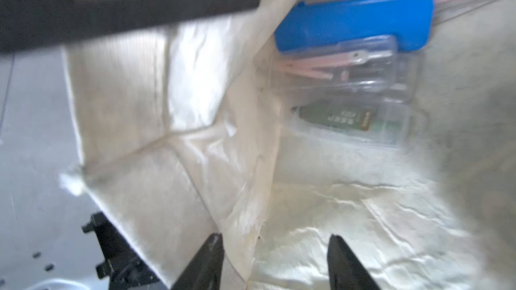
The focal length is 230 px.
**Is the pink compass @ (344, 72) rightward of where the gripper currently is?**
yes

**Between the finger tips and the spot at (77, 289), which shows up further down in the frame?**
the spot at (77, 289)

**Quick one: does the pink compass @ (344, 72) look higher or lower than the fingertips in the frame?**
higher

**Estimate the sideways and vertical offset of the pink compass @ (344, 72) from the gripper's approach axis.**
6.5 cm right and 2.0 cm up

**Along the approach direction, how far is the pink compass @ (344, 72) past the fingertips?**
roughly 17.2 cm

